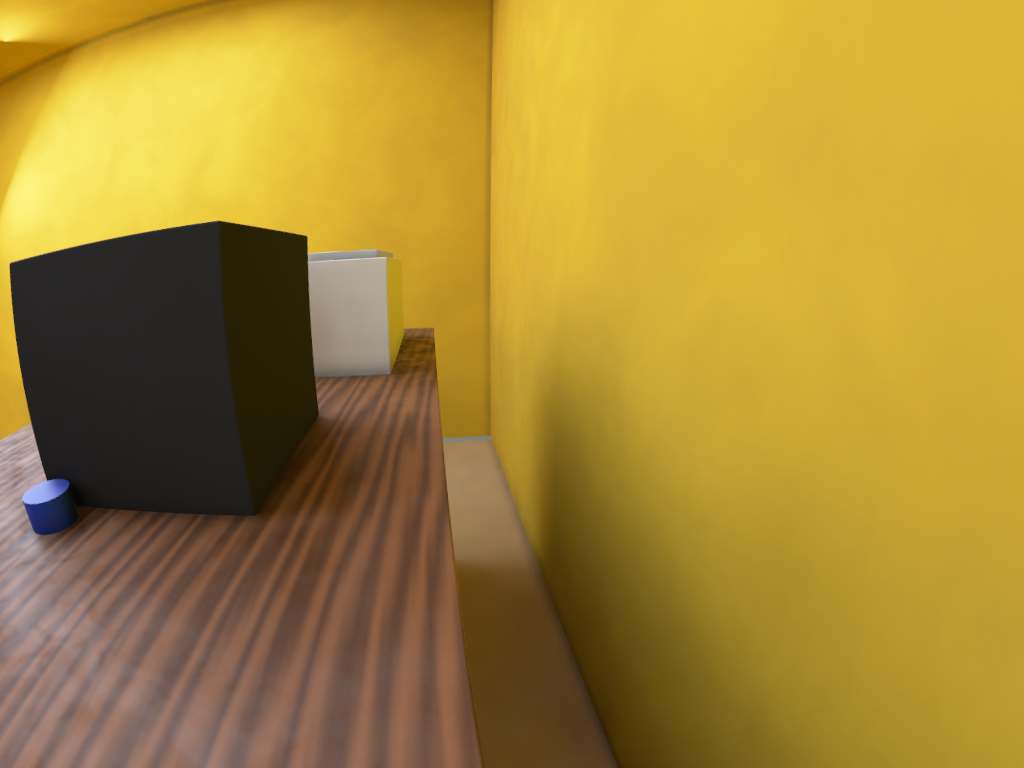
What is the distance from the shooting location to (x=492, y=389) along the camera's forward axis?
8.082 ft

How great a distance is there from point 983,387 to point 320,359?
84.5 cm

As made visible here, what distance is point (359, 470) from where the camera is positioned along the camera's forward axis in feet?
1.41

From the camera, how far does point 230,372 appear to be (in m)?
0.31

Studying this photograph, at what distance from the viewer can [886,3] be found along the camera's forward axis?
18.5 cm

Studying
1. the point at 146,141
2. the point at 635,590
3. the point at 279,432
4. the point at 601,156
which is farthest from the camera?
the point at 146,141

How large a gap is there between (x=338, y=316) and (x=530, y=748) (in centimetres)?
94.6

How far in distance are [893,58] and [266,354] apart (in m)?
0.56

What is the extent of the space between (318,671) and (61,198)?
3.31 meters

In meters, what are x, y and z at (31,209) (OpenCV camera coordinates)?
(-3.016, -1.095, 1.729)

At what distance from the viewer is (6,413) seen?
1.98m

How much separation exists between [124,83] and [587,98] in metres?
2.80

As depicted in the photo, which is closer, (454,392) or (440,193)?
(440,193)

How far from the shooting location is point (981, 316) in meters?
0.18

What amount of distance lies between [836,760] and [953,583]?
208 millimetres

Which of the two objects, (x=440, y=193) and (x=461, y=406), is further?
(x=461, y=406)

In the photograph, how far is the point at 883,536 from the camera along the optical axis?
26.2 cm

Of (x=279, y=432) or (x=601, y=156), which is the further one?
(x=601, y=156)

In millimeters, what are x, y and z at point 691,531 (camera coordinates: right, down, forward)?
(227, 186, 552)

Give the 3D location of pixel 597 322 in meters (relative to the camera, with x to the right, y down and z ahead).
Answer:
(0.161, -0.116, 0.877)

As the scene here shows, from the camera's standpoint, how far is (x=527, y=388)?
5.111 feet

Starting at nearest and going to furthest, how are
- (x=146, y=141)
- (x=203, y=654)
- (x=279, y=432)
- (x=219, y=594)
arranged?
(x=203, y=654) < (x=219, y=594) < (x=279, y=432) < (x=146, y=141)

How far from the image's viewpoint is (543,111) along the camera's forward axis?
45.99 inches
